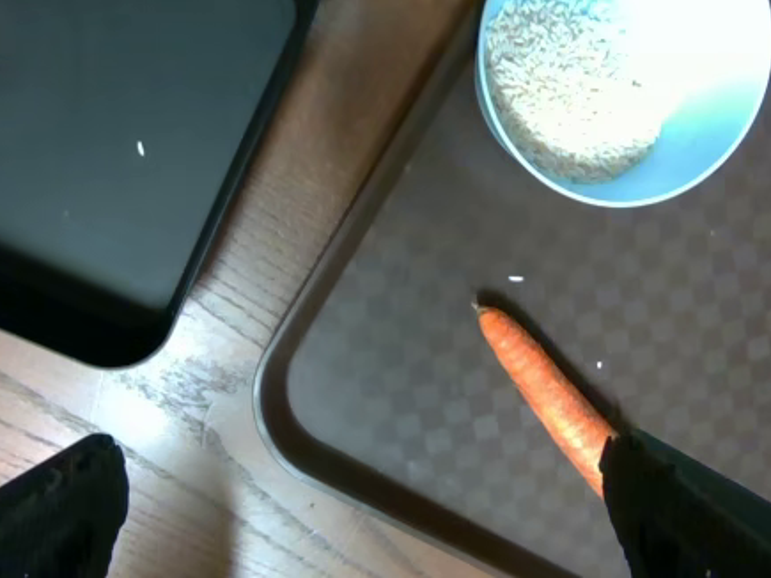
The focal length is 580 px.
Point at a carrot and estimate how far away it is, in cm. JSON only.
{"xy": [543, 390], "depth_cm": 26.9}
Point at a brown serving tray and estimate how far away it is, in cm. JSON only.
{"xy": [374, 295], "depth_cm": 27.4}
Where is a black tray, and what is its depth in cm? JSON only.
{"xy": [0, 117], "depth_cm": 24.9}
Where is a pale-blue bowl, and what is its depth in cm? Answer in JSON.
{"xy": [623, 62], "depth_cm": 25.8}
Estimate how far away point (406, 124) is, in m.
0.263
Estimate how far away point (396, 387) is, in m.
0.282
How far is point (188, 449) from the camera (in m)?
0.281
